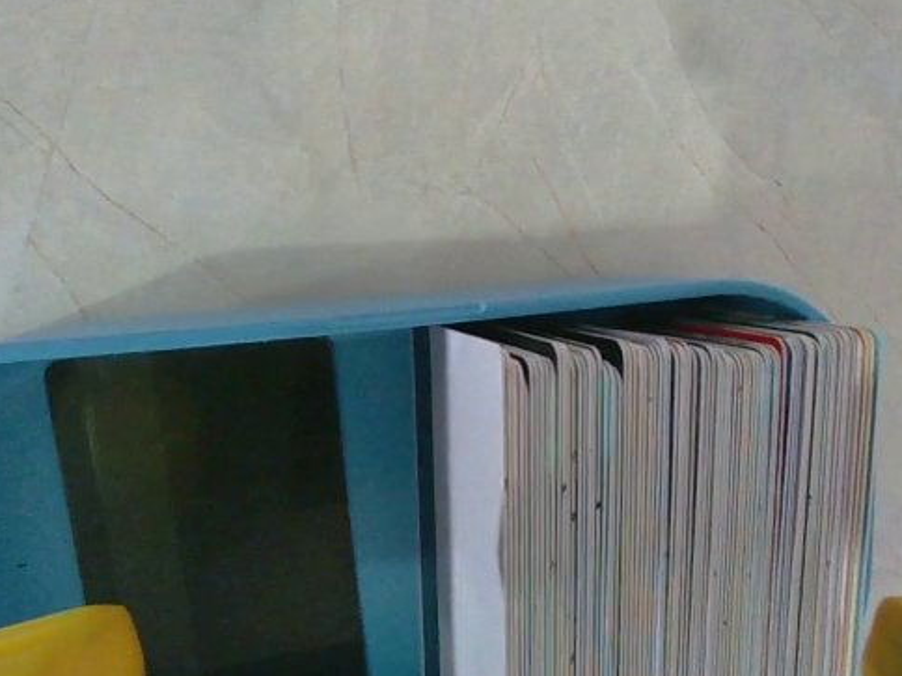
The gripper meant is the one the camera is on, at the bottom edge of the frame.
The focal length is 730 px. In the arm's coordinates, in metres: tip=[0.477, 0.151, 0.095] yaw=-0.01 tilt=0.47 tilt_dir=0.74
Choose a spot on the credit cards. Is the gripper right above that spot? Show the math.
Credit cards: at (668, 572)
Spot straight below the gripper: (383, 482)
Error right in the picture ~ 0.035 m
Error up in the picture ~ -0.002 m
Picture right, in the arm's axes = (cos(yaw), sin(yaw)) = (cos(-0.01), sin(-0.01)) = (1.000, -0.010)
Picture up, in the arm's axes = (-sin(yaw), cos(yaw)) = (0.010, 1.000)
Move = error right * picture right + error up * picture up = 0.035 * (1.000, -0.010) + (-0.002) * (0.010, 1.000) = (0.035, -0.002) m
Target = tip + move = (0.477, 0.151) + (0.035, -0.002) = (0.512, 0.149) m
Length of the move = sqrt(0.035**2 + (-0.002)**2) = 0.035 m
Lined up (within 0.02 m)? 0.035 >= 0.02, so no
